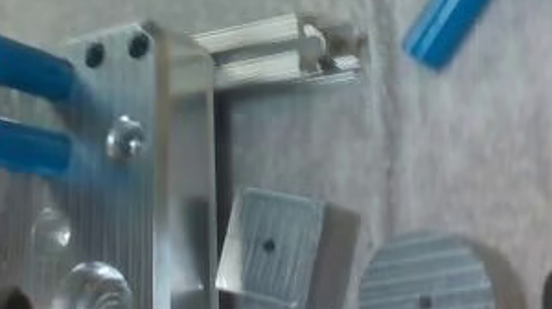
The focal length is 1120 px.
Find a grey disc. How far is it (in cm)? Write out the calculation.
Position in the image: (440, 304)
Endpoints: (359, 306), (523, 306)
Size in the image = 523 - 359 = 164 px
Real size: about 5.5 cm
Depth = focal length * real size / size in the image = 1120 * 5.5 / 164 = 37.6 cm
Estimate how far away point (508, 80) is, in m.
0.41
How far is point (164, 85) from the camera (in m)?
0.43
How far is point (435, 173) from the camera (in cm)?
41.6
